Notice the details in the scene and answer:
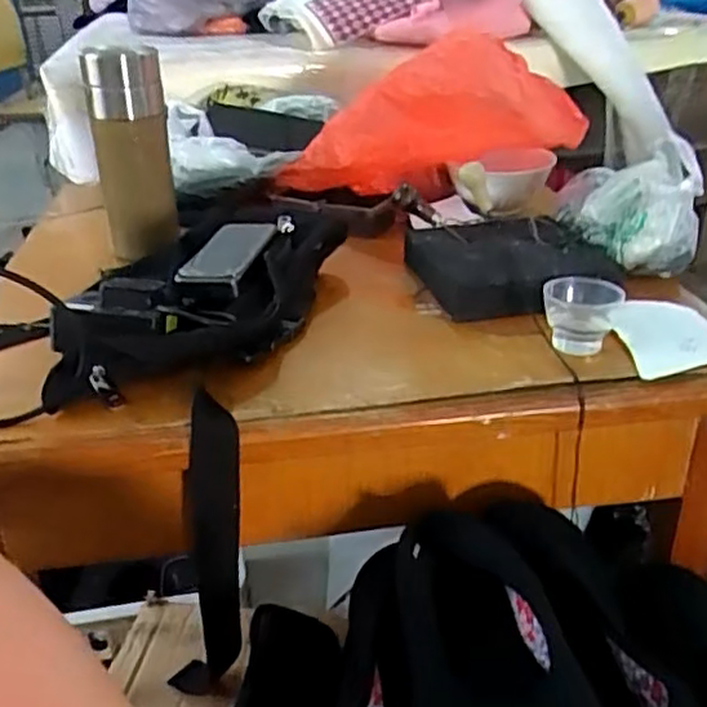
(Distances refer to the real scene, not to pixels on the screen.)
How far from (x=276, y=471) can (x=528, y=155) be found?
0.521 meters

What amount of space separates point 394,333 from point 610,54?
734mm

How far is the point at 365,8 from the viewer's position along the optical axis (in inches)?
37.56

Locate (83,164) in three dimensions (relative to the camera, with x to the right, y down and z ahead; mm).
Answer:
(-351, -246, 966)

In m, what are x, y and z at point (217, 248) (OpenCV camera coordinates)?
(-0.112, -0.087, 0.612)

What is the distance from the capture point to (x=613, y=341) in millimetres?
541

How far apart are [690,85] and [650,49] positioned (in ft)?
0.265

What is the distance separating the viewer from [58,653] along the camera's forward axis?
1.000ft

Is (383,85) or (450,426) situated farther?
(383,85)

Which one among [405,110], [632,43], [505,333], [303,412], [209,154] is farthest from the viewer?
[632,43]

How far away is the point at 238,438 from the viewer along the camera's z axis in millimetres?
478

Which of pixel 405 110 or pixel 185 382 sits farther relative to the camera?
pixel 405 110

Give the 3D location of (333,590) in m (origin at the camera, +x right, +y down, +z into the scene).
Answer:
(-0.030, 0.355, 1.116)

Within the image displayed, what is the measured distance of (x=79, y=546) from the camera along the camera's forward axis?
0.518 m

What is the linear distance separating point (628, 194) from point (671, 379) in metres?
0.211

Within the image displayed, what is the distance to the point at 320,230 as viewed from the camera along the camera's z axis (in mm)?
648

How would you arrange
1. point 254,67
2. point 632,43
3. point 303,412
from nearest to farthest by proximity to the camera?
point 303,412 → point 254,67 → point 632,43

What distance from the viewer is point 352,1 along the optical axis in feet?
3.126

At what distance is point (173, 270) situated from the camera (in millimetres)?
584

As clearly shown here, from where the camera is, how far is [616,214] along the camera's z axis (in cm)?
66.0

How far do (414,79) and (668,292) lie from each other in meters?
0.326

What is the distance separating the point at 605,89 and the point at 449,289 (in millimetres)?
587

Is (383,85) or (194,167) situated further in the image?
(194,167)
